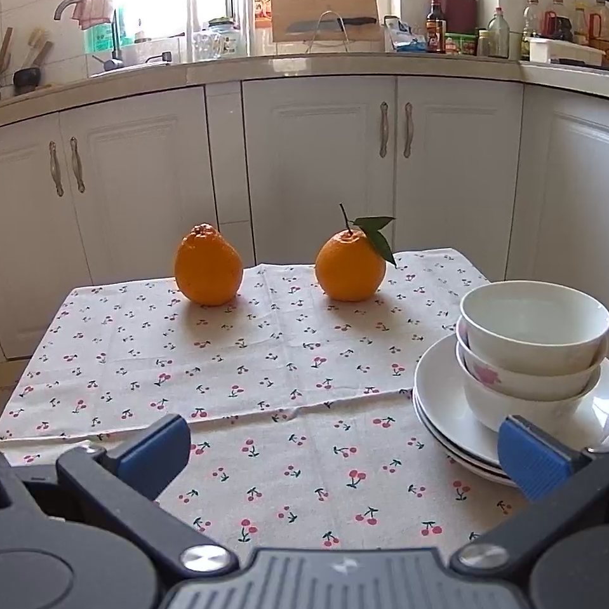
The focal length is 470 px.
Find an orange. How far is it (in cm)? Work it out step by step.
Position in the image: (207, 263)
Edge pixels: (181, 242), (233, 297)
Apparent size = √((233 − 181)² + (297 − 242)²) = 76 px
True size ≈ 8.9 cm
Distance from the camera = focal length × true size / apparent size = 470 × 8.9 / 76 = 55.0 cm
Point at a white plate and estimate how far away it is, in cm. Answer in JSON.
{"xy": [605, 414], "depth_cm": 33.9}
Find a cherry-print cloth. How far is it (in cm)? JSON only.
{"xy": [291, 386], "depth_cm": 42.3}
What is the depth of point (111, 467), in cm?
9.5
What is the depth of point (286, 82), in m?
1.037
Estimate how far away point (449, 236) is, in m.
1.337
